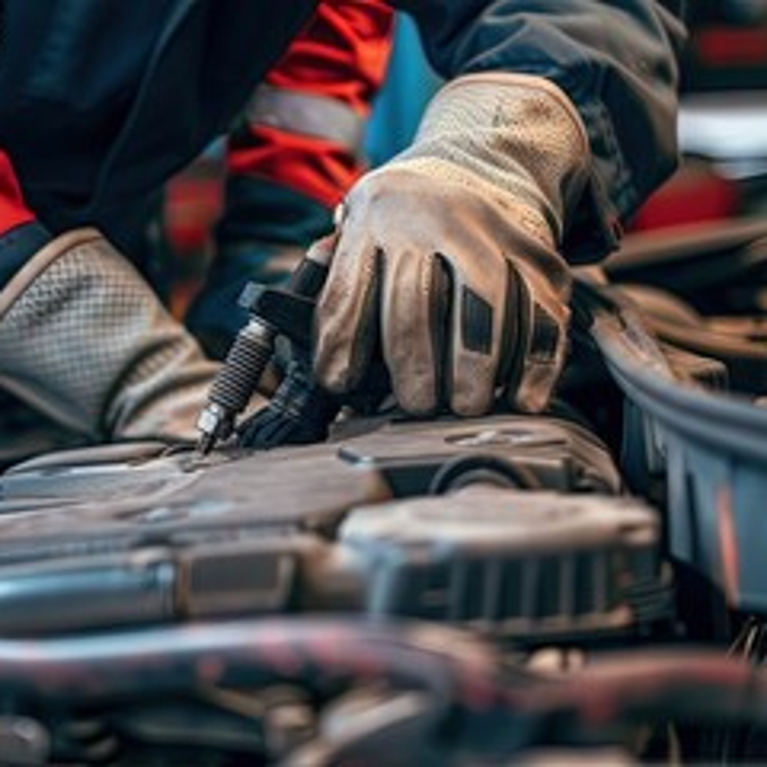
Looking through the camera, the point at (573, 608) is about 1.34 m away.
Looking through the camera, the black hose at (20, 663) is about 1.30 m away.
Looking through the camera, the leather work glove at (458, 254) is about 1.70 m away.
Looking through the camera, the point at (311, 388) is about 1.71 m away.
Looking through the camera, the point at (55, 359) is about 1.93 m away.
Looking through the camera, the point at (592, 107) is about 1.96 m away.
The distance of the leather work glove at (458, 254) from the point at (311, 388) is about 0.12 m.
